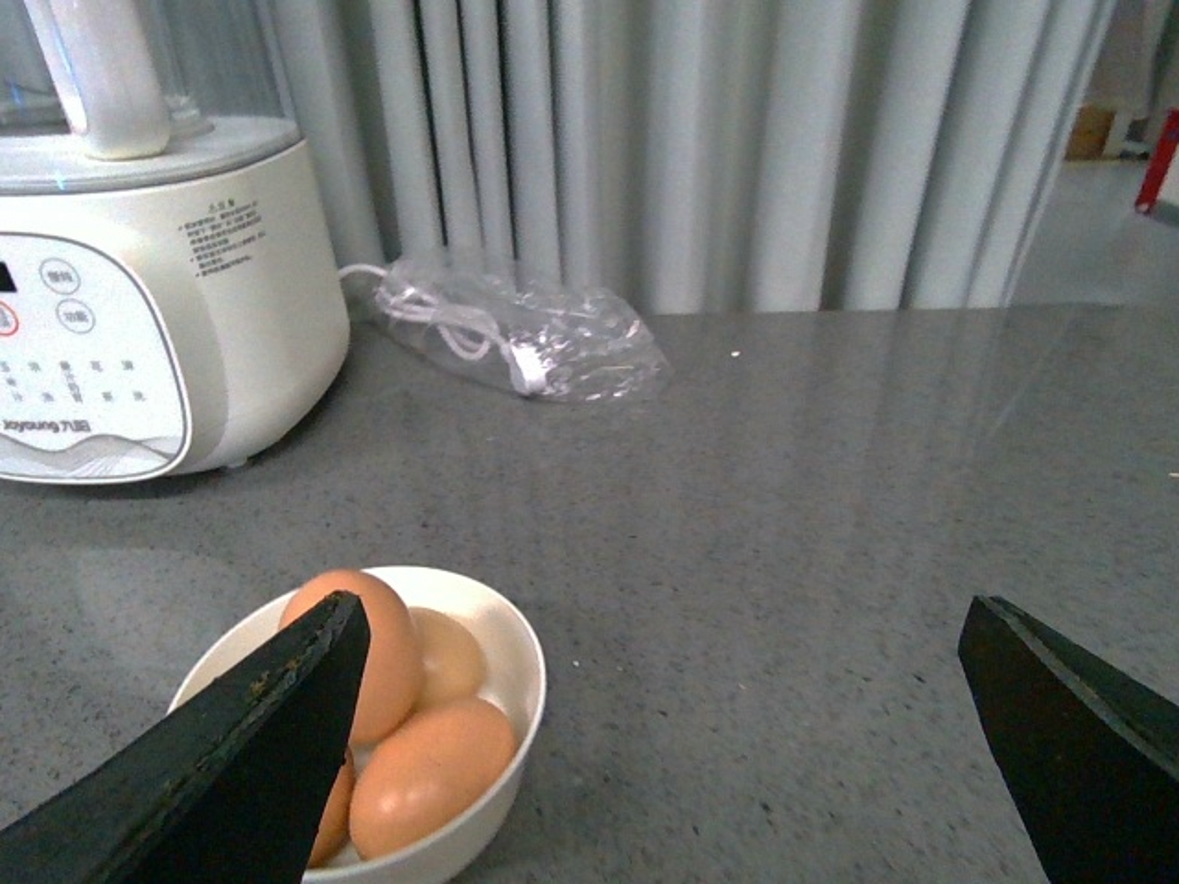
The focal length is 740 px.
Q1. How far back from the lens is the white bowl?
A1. 19.6 centimeters

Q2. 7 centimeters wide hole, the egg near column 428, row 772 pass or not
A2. Yes

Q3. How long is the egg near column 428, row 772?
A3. 5.6 centimeters

